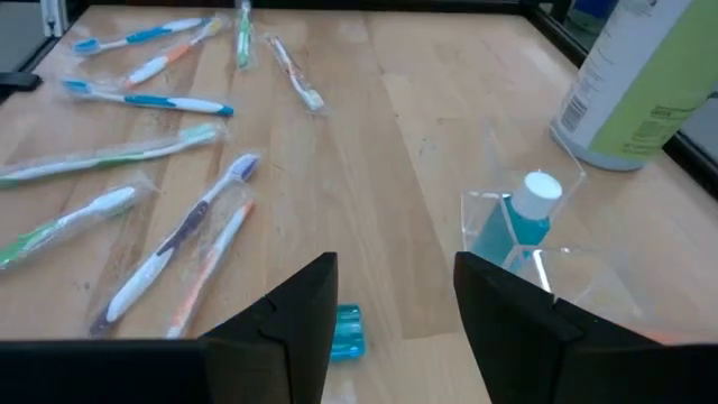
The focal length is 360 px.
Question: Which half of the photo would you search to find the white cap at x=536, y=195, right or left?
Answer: right

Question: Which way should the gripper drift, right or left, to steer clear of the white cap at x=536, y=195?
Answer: left

